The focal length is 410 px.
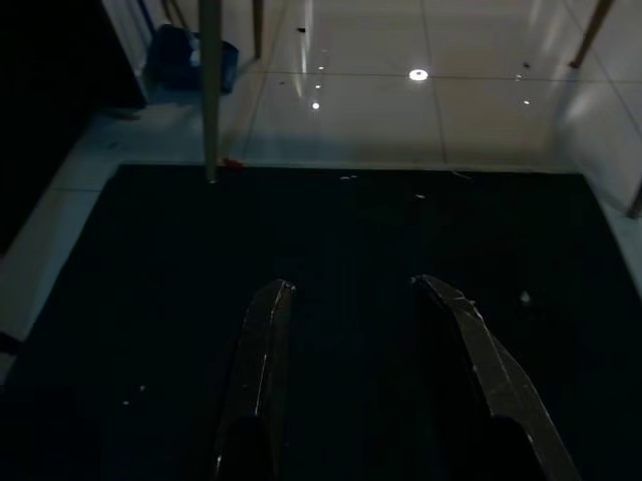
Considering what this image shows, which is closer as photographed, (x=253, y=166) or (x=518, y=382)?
(x=518, y=382)

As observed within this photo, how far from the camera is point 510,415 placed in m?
0.063

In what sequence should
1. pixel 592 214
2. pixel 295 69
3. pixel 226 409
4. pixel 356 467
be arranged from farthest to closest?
1. pixel 295 69
2. pixel 592 214
3. pixel 356 467
4. pixel 226 409

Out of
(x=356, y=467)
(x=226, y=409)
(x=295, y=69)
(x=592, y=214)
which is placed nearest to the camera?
(x=226, y=409)

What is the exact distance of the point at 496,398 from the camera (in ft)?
0.216

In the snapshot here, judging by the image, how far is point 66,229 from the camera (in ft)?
3.359

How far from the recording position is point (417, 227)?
3.292 ft

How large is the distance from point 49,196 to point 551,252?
4.186 feet

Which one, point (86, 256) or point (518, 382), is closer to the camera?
point (518, 382)

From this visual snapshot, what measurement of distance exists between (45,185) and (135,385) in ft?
2.107

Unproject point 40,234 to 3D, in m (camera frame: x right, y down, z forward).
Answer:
(-0.711, -0.008, 1.017)

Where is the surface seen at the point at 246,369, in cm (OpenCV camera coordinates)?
(-1.4, 2.3, 7.4)

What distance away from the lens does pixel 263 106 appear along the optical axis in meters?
1.306

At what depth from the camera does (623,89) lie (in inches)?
52.23

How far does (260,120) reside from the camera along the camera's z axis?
4.150 ft

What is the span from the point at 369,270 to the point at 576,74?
3.466 ft

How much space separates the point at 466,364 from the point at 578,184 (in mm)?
1204

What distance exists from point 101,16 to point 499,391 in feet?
4.409

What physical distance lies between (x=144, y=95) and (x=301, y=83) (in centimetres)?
50.0

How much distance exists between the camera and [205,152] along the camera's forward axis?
1.036m

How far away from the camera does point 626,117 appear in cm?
124.5

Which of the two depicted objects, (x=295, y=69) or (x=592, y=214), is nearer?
(x=592, y=214)

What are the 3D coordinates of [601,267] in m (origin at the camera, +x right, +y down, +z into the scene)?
(0.627, 0.066, 0.941)
